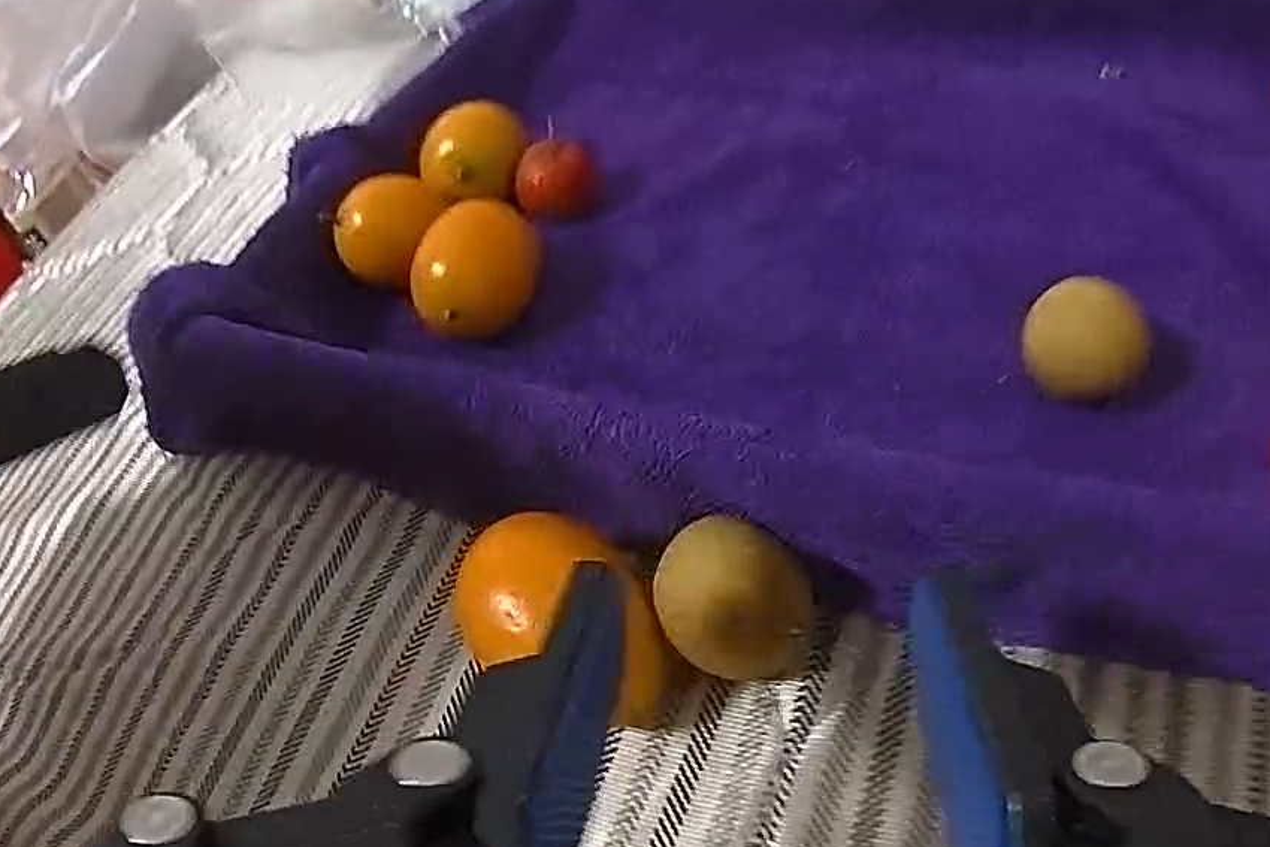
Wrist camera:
[request] I'm curious how wide the pale yellow-green fruit at pixel [729, 595] is.
[reply] 2.8 cm
[request] The small yellow fruit at pixel [1086, 332] or the pale yellow-green fruit at pixel [729, 595]: which one is nearer the camera?
[reply] The closer one is the pale yellow-green fruit.
